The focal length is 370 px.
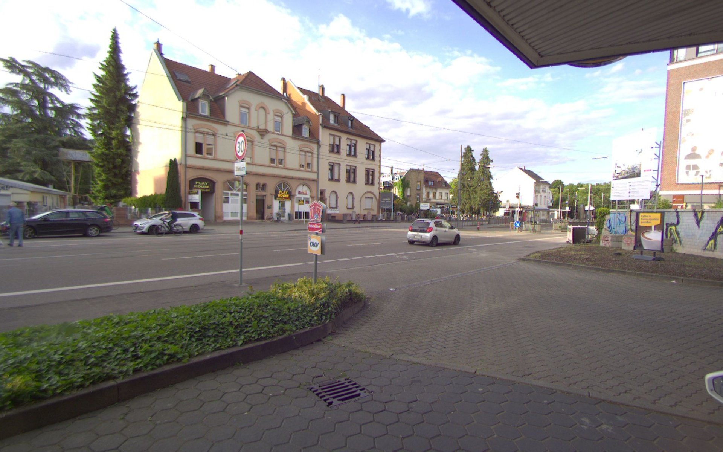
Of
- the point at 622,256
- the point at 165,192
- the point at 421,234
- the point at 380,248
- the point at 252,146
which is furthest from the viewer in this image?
the point at 252,146

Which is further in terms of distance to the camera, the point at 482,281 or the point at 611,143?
the point at 611,143

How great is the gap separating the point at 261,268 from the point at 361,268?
2985 mm

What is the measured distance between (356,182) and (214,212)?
67.5 feet

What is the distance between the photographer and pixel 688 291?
746 cm

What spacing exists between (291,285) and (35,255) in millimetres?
10773

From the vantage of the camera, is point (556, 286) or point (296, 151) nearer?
point (556, 286)

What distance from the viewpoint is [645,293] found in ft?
24.3

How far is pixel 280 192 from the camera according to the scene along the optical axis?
40.9 m

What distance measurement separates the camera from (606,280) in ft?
29.5

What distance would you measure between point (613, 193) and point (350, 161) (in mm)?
34178

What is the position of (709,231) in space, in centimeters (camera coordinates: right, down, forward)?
(1330, 10, 1428)

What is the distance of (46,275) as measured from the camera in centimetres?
875

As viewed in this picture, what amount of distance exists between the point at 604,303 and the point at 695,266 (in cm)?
508

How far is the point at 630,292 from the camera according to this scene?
738 centimetres

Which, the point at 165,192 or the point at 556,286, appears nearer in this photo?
the point at 556,286

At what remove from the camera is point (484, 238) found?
23.8 metres

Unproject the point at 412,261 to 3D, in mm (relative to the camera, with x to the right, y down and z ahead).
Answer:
(1656, 1081, 12654)

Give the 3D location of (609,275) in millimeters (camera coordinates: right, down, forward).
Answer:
(6257, 1153, 9483)

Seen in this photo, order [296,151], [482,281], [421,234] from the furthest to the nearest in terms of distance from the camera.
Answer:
1. [296,151]
2. [421,234]
3. [482,281]

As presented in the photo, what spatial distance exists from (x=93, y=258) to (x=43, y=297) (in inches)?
196

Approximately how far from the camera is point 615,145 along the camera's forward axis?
61.7ft

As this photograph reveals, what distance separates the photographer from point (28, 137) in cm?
5915
